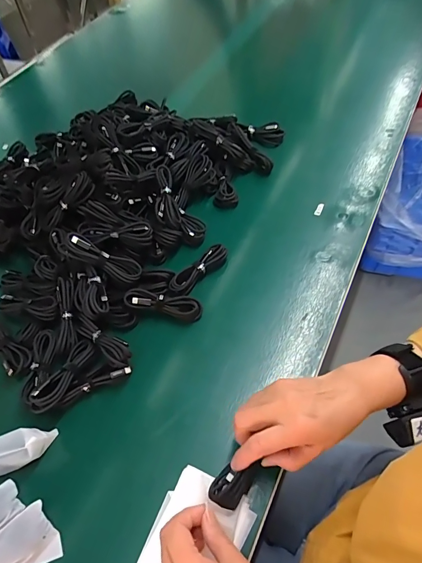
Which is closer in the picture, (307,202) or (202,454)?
(202,454)

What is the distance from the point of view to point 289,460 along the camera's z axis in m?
0.314

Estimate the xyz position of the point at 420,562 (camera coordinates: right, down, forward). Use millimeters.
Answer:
(125, 168, 194)

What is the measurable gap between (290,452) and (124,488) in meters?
0.196

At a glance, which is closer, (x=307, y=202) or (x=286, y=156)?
(x=307, y=202)

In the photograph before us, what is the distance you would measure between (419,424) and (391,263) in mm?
1130

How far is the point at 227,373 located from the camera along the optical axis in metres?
0.436

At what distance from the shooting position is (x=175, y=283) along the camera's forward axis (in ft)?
1.684

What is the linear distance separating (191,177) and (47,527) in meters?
0.551

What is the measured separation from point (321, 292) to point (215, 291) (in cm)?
15.2

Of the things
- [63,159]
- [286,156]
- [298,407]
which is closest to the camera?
[298,407]

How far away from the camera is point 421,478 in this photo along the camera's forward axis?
233 millimetres

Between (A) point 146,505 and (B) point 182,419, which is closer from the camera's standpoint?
(A) point 146,505

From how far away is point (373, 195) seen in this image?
0.648 metres

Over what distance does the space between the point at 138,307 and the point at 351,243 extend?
342mm

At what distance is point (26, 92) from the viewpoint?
1983 millimetres

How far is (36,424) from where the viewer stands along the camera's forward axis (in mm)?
394

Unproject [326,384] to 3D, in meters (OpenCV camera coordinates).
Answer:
(0.115, 0.105, 0.347)

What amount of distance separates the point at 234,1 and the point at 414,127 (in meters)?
0.906

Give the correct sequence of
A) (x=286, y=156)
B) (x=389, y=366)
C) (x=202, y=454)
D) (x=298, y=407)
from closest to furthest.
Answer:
(x=298, y=407)
(x=389, y=366)
(x=202, y=454)
(x=286, y=156)

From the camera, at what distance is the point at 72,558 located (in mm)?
311

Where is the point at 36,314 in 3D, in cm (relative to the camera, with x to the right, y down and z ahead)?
(-24.9, 4.8, 47.8)

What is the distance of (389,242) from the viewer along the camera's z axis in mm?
1355
